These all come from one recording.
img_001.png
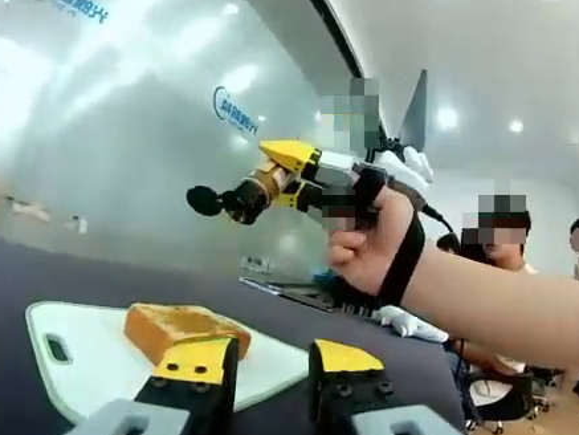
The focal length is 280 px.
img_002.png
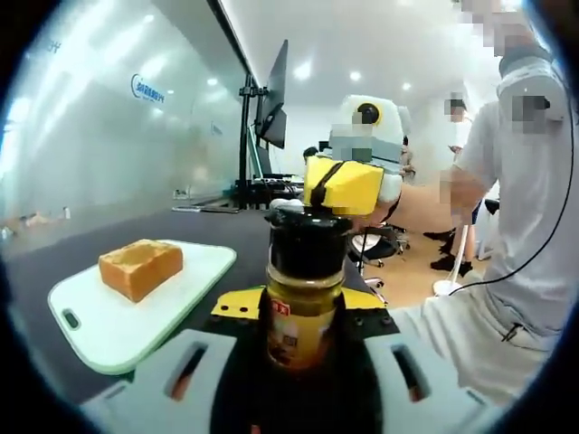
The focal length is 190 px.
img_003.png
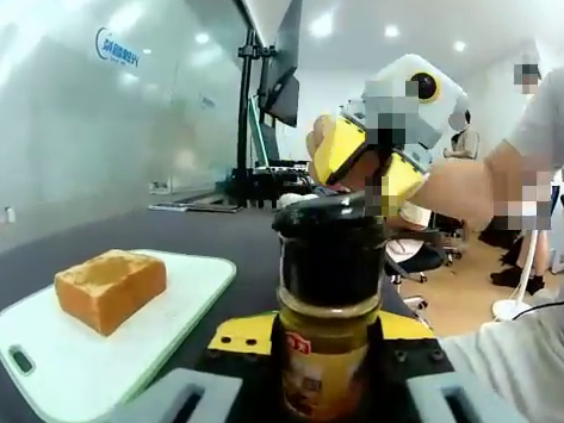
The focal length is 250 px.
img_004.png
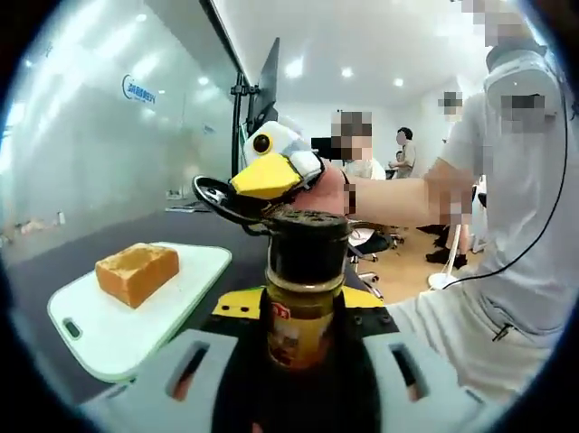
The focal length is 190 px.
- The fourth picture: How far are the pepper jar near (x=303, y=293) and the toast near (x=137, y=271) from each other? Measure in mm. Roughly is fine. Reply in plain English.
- About 180 mm.
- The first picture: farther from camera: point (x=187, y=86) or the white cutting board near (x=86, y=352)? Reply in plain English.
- Point (x=187, y=86) is the farther one.
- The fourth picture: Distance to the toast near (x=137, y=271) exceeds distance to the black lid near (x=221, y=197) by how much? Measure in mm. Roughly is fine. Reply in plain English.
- by 45 mm
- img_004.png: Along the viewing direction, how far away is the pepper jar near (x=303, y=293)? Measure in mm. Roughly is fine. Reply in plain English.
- 77 mm.
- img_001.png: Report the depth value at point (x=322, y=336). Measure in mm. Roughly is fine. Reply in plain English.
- About 448 mm.
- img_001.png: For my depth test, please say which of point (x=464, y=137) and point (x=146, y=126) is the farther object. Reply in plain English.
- Point (x=464, y=137) is farther.
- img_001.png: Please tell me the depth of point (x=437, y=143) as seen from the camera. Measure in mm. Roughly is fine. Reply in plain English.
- I'd say 2595 mm.
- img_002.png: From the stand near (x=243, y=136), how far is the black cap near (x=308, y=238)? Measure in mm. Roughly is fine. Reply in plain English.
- The distance is about 950 mm.
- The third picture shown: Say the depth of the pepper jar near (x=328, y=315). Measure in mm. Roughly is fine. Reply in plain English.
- 77 mm.
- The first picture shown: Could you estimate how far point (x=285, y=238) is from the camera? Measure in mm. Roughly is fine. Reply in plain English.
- Somewhere near 1318 mm.
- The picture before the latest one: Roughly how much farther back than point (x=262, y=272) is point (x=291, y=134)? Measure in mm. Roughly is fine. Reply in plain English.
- By about 2989 mm.
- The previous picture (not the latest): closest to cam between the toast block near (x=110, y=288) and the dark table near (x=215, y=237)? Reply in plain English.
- The closer one is the toast block.
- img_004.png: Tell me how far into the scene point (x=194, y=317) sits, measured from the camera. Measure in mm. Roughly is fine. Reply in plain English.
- That's 141 mm.
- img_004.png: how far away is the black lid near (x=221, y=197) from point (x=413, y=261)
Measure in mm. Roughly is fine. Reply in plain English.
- Straight line: 2195 mm.
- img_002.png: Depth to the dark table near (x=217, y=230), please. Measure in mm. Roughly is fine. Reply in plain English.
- I'd estimate 442 mm.
